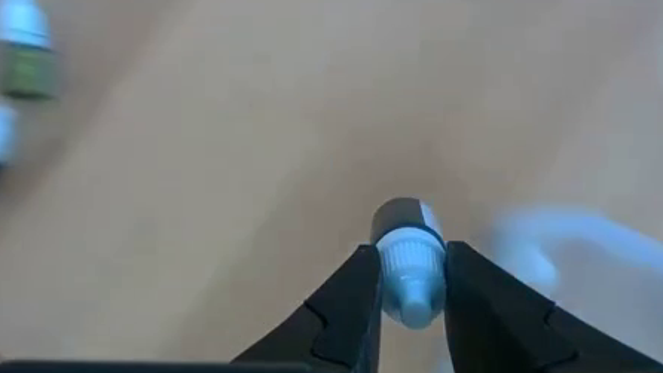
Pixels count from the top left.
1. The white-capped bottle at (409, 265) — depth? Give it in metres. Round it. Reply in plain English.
The white-capped bottle at (409, 265) lies at roughly 0.10 metres from the camera.
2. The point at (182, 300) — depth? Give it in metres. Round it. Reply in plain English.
The point at (182, 300) lies at roughly 0.25 metres from the camera.
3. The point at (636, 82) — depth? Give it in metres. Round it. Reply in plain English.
The point at (636, 82) lies at roughly 0.25 metres from the camera.
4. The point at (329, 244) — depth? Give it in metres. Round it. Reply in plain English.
The point at (329, 244) lies at roughly 0.25 metres from the camera.
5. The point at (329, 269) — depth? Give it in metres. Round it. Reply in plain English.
The point at (329, 269) lies at roughly 0.25 metres from the camera.
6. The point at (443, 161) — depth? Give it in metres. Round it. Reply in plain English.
The point at (443, 161) lies at roughly 0.25 metres from the camera.
